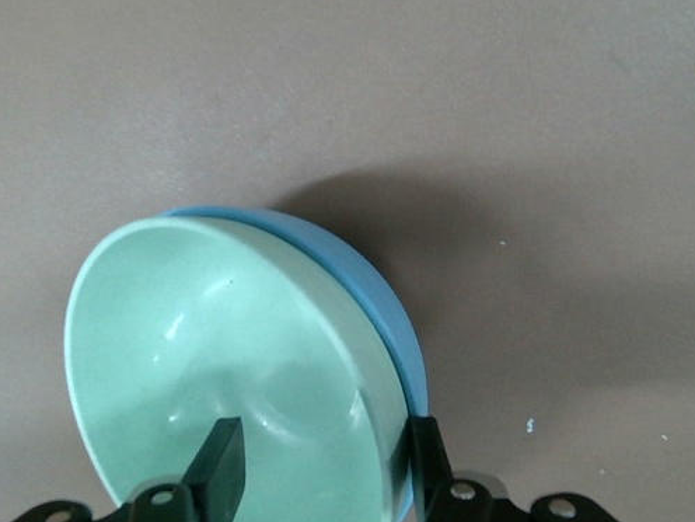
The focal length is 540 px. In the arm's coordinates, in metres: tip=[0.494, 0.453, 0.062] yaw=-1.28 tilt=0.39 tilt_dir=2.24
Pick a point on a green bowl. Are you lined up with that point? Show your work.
Green bowl: pixel (203, 371)
Going straight down, the gripper lands at: (389, 354)
Offset right in the picture ≈ -0.067 m
Offset up in the picture ≈ -0.003 m
Picture right, in the arm's axes = (cos(yaw), sin(yaw)) = (cos(-1.28), sin(-1.28)) = (0.287, -0.958)
Picture up, in the arm's axes = (-sin(yaw), cos(yaw)) = (0.958, 0.287)
Move = offset right × picture right + offset up × picture up = -0.067 × (0.287, -0.958) + (-0.003) × (0.958, 0.287) = (-0.022, 0.063) m
Goal = tip + move = (0.494, 0.453) + (-0.022, 0.063) = (0.472, 0.516) m
Distance to move = √((-0.022)² + 0.063²) = 0.067 m
Lined up (within 0.02 m)? 0.067 ≥ 0.02, so no
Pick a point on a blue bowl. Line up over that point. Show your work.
Blue bowl: pixel (380, 293)
Going straight down, the gripper lands at: (389, 354)
Offset right in the picture ≈ 0.012 m
Offset up in the picture ≈ 0.044 m
Picture right, in the arm's axes = (cos(yaw), sin(yaw)) = (cos(-1.28), sin(-1.28)) = (0.287, -0.958)
Picture up, in the arm's axes = (-sin(yaw), cos(yaw)) = (0.958, 0.287)
Move = offset right × picture right + offset up × picture up = 0.012 × (0.287, -0.958) + 0.044 × (0.958, 0.287) = (0.046, 0.001) m
Goal = tip + move = (0.494, 0.453) + (0.046, 0.001) = (0.540, 0.454) m
Distance to move = √(0.046² + 0.001²) = 0.046 m
Lined up to begin with (within 0.02 m)? 0.046 ≥ 0.02, so no
